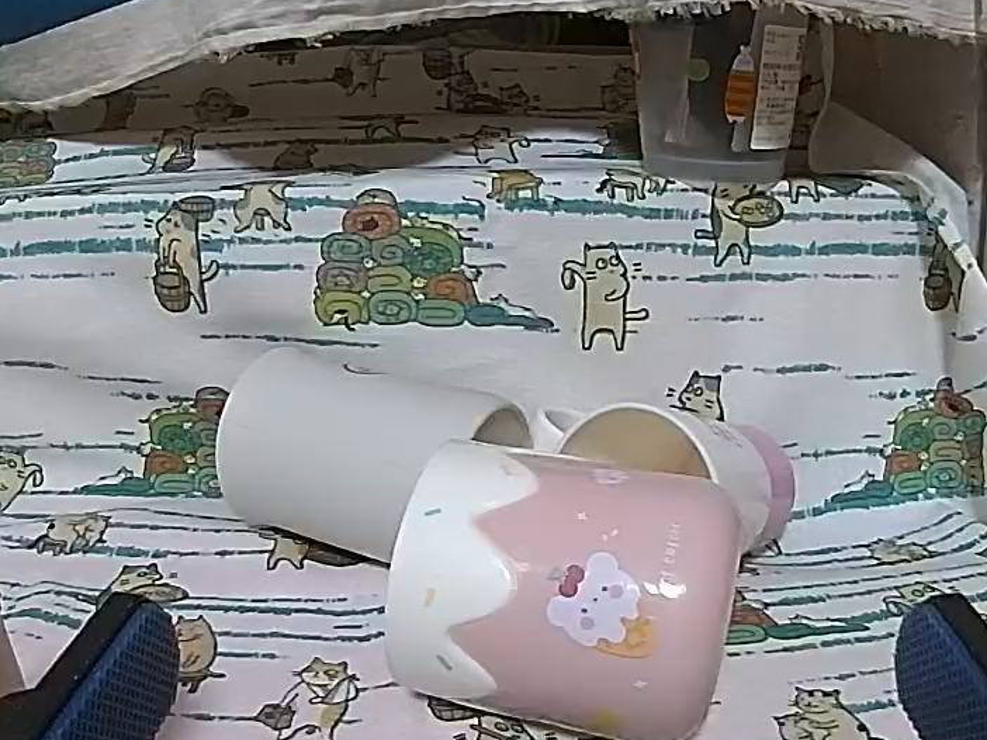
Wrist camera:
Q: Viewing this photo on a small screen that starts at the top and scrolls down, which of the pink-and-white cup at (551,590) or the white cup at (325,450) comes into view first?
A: the white cup
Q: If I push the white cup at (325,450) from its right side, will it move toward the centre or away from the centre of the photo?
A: away from the centre
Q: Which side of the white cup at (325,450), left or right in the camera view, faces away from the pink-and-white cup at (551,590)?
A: left
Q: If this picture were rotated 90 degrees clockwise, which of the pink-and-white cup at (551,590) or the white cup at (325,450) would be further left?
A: the pink-and-white cup
